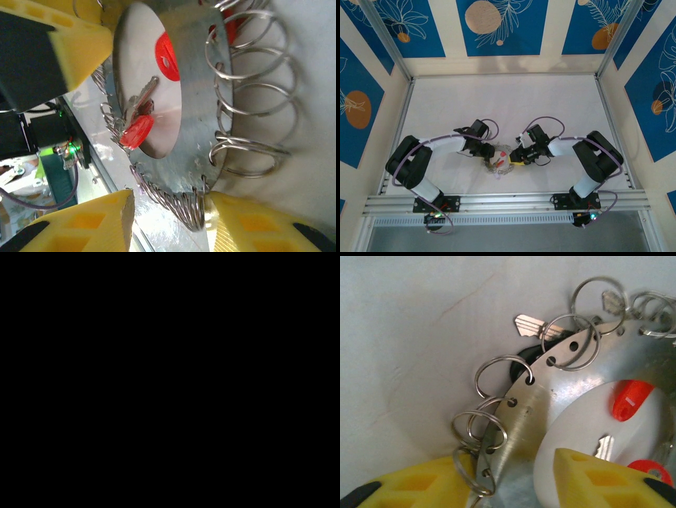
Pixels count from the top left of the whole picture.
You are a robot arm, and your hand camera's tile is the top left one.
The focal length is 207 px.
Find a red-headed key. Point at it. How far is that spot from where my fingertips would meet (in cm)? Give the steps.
Where the fingertips would meet: pixel (169, 199), depth ~ 9.4 cm
Red-headed key: pixel (137, 130), depth ~ 12.6 cm
Ahead = object depth - fingertip depth = 12.6 - 9.4 = 3.2 cm
Right of the fingertips ~ -1.9 cm
Down from the fingertips ~ -3.1 cm
Total distance = sqrt(ahead**2 + right**2 + down**2) = sqrt(3.2**2 + (-1.9)**2 + (-3.1)**2) = 4.8 cm
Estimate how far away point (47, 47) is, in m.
0.10
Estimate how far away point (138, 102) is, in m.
0.13
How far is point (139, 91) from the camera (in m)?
0.14
